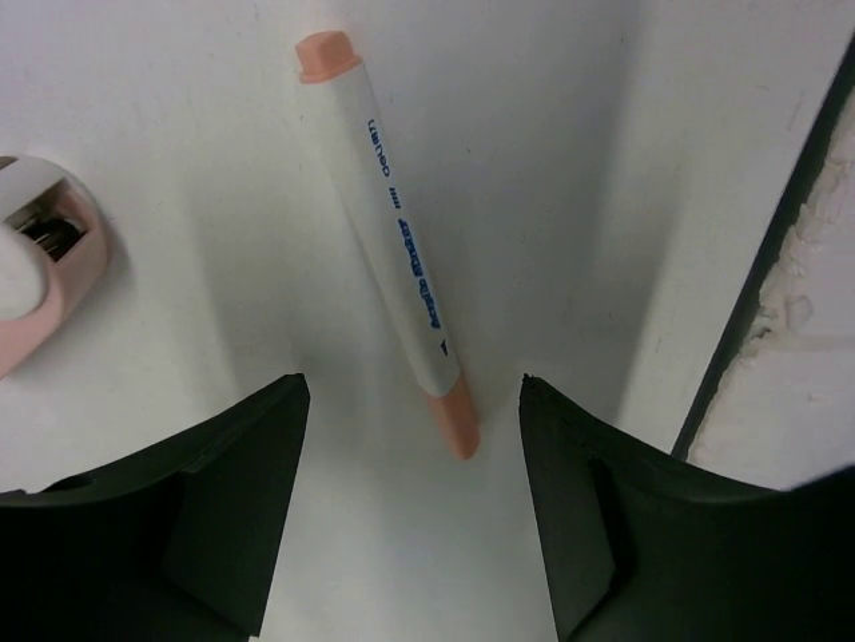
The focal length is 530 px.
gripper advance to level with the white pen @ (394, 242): 17 mm.
